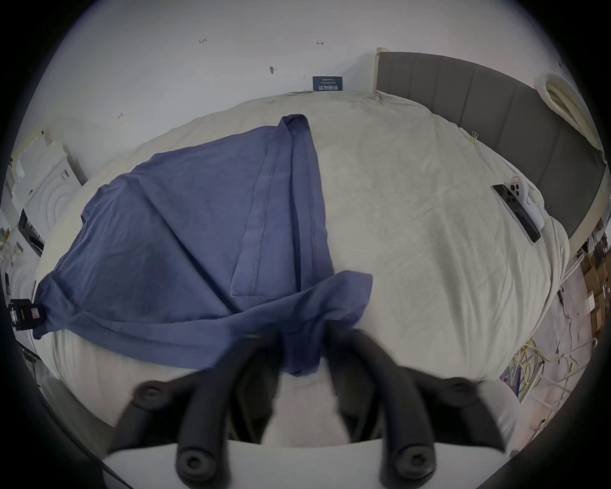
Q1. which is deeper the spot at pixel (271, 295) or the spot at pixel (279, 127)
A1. the spot at pixel (279, 127)

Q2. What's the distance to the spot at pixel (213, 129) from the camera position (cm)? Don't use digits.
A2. forty-four centimetres

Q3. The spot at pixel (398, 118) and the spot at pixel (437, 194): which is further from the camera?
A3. the spot at pixel (398, 118)

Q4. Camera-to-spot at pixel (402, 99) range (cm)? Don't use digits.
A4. fifty-two centimetres

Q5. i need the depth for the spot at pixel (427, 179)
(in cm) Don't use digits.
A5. twenty-three centimetres

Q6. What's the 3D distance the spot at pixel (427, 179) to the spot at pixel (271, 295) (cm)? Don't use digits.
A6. twenty-eight centimetres

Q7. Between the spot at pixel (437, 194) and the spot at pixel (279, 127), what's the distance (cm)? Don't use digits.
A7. thirty centimetres

